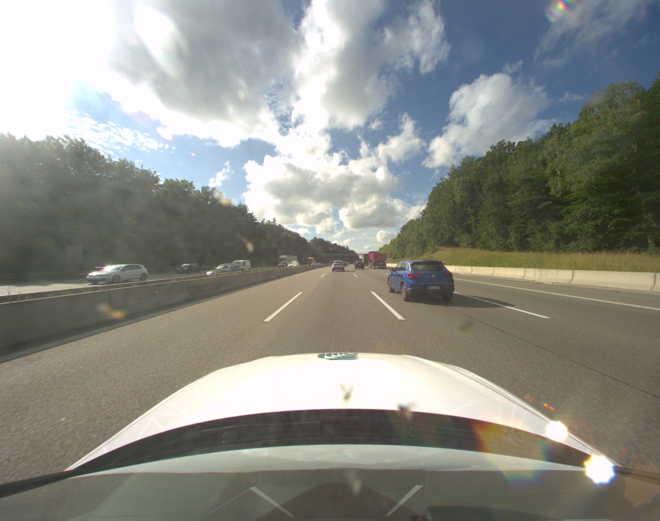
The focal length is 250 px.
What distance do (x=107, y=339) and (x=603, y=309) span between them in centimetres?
1270

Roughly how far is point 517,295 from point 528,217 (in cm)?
3543

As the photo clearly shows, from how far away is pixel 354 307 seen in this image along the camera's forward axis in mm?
8086

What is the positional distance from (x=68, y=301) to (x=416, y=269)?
9230mm

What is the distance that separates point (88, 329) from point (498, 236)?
46.7 m

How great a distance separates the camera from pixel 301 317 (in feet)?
22.1

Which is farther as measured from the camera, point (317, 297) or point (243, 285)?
point (243, 285)

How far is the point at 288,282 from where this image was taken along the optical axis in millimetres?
18213

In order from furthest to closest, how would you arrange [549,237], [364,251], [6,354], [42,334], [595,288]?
[364,251]
[549,237]
[595,288]
[42,334]
[6,354]

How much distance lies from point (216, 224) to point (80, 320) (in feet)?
245

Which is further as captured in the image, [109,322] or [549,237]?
[549,237]

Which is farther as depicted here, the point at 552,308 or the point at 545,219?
the point at 545,219

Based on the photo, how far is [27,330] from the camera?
4.91 metres

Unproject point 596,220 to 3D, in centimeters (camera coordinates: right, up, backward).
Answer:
(2646, 389, -2493)

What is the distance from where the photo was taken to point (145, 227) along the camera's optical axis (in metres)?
50.3

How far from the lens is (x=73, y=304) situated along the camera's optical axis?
5.89 meters

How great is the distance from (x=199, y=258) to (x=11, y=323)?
61423 millimetres

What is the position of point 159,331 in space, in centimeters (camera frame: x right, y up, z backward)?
(-399, -163, -561)

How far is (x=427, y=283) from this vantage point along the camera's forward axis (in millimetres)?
7554

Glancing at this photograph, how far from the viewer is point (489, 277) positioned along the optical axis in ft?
66.1

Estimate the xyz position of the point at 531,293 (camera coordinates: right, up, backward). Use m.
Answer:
(8.35, -1.47, -10.50)

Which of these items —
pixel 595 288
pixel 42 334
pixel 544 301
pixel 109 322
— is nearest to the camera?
pixel 42 334

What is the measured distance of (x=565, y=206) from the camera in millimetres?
30614
